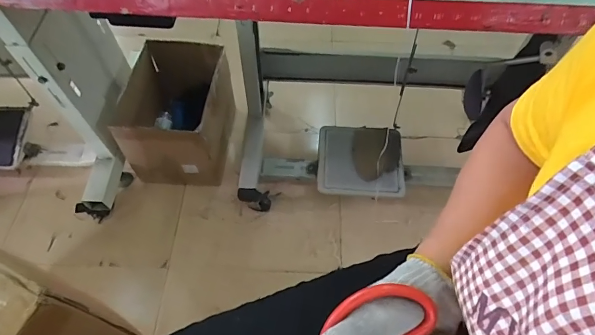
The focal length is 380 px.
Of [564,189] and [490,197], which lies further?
[490,197]

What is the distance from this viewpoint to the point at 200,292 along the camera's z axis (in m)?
1.058

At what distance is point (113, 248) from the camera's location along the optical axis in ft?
3.553

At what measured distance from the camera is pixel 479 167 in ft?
1.223

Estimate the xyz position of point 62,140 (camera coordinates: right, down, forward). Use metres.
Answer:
(-0.837, -0.097, 1.347)

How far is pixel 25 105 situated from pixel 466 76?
138.6 centimetres

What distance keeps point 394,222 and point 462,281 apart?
0.916 metres

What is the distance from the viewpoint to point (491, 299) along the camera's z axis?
232 millimetres

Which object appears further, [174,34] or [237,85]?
[237,85]

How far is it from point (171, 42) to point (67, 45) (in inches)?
13.04

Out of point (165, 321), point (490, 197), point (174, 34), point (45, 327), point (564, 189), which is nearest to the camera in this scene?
point (564, 189)

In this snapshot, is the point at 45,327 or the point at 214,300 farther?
the point at 214,300

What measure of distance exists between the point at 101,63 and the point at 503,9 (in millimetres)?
964

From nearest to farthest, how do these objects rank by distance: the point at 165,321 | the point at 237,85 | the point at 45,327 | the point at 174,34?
the point at 45,327 < the point at 165,321 < the point at 174,34 < the point at 237,85

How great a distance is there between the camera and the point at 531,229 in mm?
215

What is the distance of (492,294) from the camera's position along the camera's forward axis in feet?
0.762

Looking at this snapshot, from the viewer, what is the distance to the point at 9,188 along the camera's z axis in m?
1.235

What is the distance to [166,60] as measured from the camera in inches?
47.91

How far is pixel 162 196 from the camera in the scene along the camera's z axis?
1171 millimetres

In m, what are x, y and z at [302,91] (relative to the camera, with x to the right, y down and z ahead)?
(0.018, -0.270, 1.350)

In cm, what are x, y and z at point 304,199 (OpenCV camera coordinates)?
(2.2, 10.0, 117.9)

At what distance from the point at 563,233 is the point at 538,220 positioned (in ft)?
0.046

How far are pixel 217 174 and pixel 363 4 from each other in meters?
0.772
